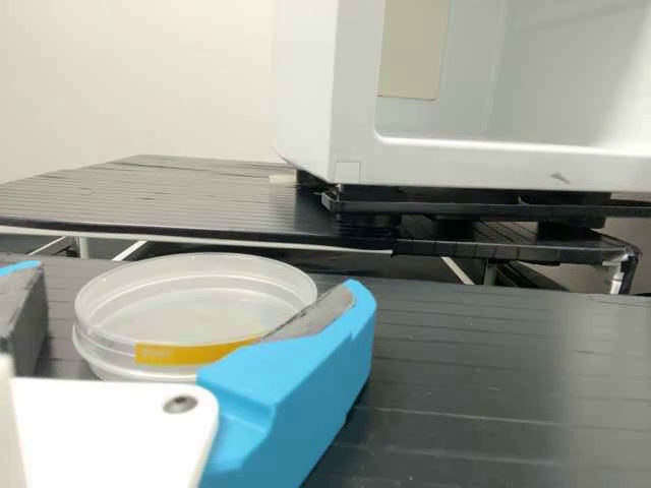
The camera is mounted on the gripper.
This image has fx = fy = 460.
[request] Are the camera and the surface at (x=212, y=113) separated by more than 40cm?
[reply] yes
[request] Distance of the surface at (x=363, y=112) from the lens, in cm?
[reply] 32.6cm
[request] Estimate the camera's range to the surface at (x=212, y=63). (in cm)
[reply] 74.7cm
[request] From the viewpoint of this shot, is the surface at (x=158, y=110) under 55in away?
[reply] yes
